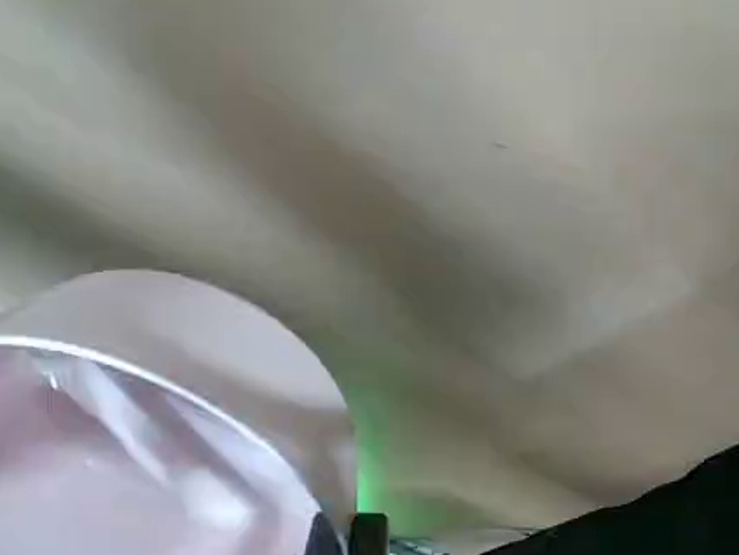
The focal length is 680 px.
> Need depth of the bowl at (110, 459) from the camera. Report lengths in mm.
Around 209 mm.
> Along the viewing direction, how far away is pixel (392, 206), in mm?
Around 442 mm.
> Please report the distance between the lens and pixel (434, 461). Report lengths in mm.
Around 721 mm.
